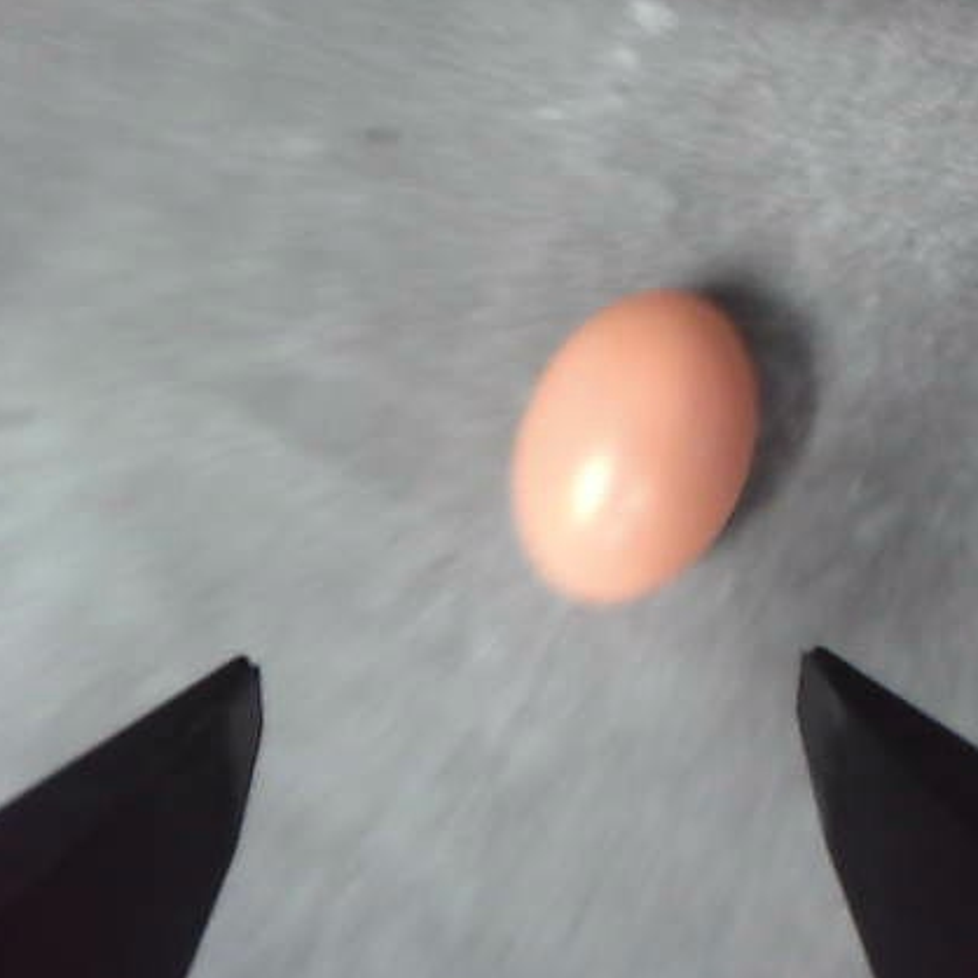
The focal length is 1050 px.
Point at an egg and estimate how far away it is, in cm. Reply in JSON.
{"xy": [635, 448], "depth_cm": 18.7}
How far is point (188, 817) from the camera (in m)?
0.10
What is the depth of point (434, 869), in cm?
22.5
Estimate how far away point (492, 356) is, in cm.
23.9
